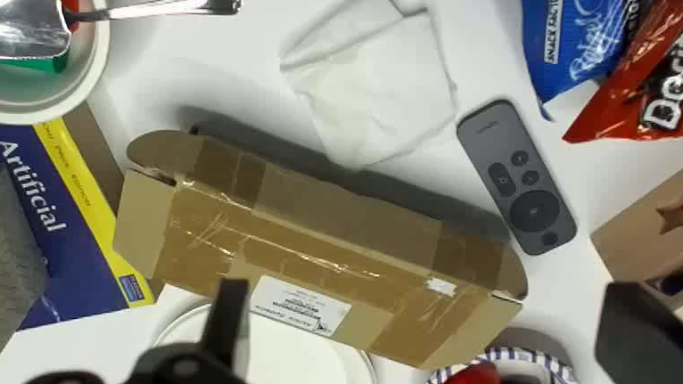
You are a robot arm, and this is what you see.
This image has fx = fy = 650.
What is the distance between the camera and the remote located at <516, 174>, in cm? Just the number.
52.0
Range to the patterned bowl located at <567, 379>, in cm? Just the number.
58.5
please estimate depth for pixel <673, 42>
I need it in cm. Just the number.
40.6
